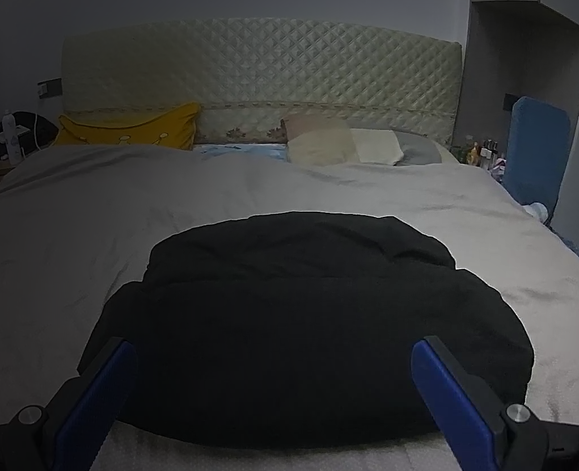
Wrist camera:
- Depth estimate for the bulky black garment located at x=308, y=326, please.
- 34.0 centimeters
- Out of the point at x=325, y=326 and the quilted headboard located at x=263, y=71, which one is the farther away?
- The quilted headboard located at x=263, y=71
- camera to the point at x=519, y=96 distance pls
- 139.6 centimeters
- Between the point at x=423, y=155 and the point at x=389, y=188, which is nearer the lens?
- The point at x=389, y=188
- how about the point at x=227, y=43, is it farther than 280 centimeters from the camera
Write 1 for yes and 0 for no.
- 0
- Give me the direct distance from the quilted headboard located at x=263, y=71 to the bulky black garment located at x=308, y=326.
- 122.2 centimeters
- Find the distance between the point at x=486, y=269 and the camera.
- 66.6 centimeters
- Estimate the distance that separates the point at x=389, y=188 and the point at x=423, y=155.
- 33.5 centimeters
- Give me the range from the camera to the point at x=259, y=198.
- 89.0 centimeters
